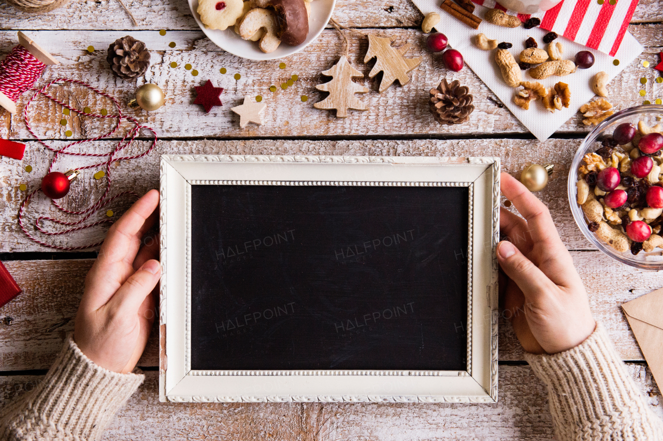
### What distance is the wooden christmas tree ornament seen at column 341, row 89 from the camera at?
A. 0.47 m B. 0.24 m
A.

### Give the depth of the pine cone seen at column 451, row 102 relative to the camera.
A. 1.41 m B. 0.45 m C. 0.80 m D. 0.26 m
B.

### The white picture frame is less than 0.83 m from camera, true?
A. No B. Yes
B.

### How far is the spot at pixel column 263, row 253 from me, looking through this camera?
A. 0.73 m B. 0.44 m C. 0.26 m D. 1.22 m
B.

